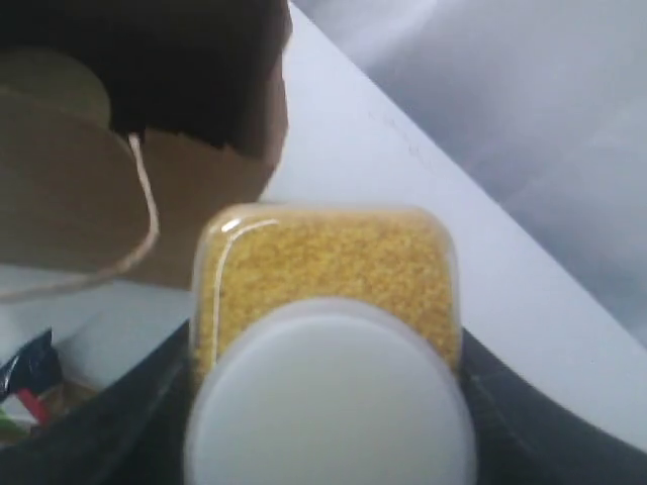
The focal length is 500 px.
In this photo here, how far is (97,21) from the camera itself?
1.151 feet

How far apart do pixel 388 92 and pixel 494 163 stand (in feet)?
0.59

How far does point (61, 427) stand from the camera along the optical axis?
67 millimetres

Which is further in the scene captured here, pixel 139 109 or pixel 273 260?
pixel 139 109

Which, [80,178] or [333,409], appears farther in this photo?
[80,178]

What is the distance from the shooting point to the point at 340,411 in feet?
0.23

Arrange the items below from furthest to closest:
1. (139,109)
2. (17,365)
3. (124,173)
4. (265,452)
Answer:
1. (139,109)
2. (17,365)
3. (124,173)
4. (265,452)

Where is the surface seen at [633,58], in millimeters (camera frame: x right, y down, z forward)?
(307, -153, 492)

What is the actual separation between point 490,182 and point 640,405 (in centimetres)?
32.6

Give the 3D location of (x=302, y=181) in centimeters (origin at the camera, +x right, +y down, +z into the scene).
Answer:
(-1.8, -3.8, 57.2)

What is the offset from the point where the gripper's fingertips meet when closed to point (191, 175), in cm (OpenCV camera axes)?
(-6.3, -5.4, 12.9)

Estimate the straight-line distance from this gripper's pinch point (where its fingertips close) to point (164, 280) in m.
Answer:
0.35

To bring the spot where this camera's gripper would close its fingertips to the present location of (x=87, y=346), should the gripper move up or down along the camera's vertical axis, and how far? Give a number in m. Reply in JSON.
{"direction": "down", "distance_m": 0.080}

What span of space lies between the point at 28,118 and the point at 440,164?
0.52 m

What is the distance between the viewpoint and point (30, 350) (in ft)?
1.32

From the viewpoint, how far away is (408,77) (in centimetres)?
68.8

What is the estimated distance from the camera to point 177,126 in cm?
46.3

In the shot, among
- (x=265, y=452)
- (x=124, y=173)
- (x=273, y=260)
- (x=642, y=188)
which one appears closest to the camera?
(x=265, y=452)

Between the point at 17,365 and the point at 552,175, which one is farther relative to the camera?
the point at 552,175

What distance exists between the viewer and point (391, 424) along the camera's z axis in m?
0.07

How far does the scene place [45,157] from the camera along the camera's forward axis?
0.769ft

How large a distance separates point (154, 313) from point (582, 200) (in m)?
0.53

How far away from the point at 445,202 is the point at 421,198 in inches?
1.32

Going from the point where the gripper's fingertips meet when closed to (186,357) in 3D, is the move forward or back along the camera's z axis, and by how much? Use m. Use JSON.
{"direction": "back", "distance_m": 0.032}

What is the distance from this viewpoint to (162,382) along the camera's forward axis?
8.0 cm

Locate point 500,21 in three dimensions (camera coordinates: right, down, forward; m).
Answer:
(0.201, -0.213, 0.557)

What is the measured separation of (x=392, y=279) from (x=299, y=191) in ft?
1.57
